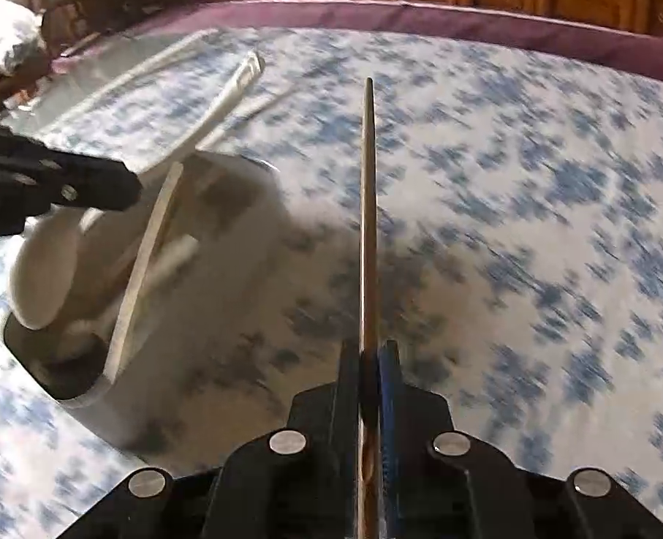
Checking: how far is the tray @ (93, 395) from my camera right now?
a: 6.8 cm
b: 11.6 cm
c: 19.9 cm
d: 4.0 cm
c: 19.9 cm
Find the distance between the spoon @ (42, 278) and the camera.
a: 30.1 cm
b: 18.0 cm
b: 18.0 cm
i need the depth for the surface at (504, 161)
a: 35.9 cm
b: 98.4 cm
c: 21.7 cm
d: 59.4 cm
a: 35.9 cm
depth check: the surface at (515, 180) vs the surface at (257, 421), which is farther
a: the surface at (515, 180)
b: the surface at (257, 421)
a: the surface at (515, 180)
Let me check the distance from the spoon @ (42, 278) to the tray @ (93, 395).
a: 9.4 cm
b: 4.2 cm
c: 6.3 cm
c: 6.3 cm
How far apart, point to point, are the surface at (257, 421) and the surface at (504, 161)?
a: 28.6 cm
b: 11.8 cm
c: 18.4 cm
a: 28.6 cm
